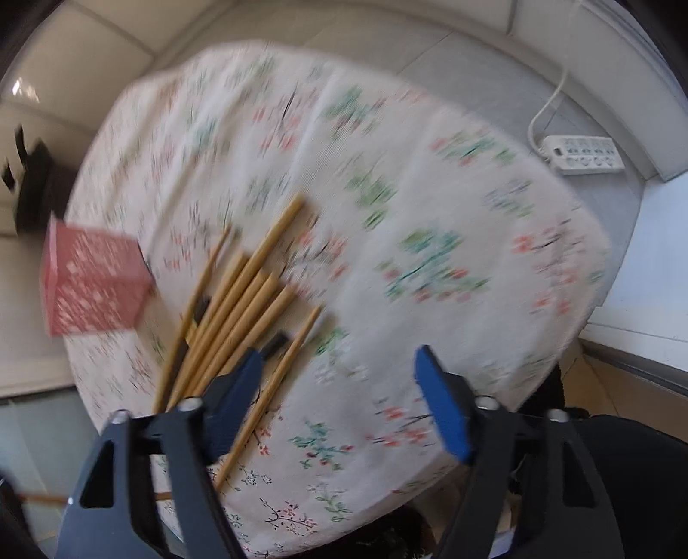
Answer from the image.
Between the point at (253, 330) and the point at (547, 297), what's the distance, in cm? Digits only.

17.9

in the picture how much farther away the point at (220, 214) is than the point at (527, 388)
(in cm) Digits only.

5.4

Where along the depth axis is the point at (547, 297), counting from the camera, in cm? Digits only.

11.4

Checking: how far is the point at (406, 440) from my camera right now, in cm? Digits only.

13.4

